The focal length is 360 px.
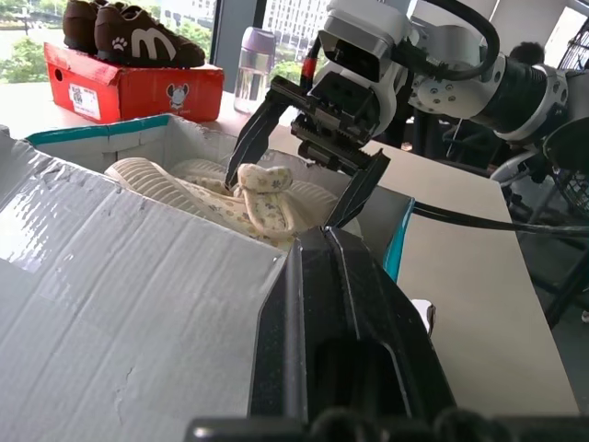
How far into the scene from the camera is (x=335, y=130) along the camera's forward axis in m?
0.232

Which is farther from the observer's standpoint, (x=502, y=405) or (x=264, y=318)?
(x=502, y=405)

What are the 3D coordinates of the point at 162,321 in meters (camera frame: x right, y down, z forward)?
(-0.044, 0.033, 0.121)

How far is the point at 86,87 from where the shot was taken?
19.30 inches

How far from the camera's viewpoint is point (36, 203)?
0.148 m

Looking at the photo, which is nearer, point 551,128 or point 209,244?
point 209,244

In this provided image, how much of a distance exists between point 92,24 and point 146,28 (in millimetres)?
69

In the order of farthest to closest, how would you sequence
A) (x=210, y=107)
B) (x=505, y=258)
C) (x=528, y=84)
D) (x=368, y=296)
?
(x=210, y=107) → (x=505, y=258) → (x=528, y=84) → (x=368, y=296)

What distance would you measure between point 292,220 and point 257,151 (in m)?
0.081

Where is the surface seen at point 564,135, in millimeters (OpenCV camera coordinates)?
(215, -69, 286)

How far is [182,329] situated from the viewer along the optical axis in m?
0.120

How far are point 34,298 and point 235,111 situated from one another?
663mm

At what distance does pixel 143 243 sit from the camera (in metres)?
0.135

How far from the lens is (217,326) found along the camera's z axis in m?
0.120

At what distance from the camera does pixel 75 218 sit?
5.63 inches

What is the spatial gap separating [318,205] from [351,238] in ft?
0.513

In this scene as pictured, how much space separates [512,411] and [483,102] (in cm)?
23.2

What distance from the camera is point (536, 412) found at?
0.854ft

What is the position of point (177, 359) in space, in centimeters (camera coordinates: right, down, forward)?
(-3.8, 4.4, 11.7)

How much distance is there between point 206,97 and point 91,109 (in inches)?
7.05

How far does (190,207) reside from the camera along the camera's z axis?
184mm

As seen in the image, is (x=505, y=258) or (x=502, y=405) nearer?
(x=502, y=405)

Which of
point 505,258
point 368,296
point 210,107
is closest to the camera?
point 368,296
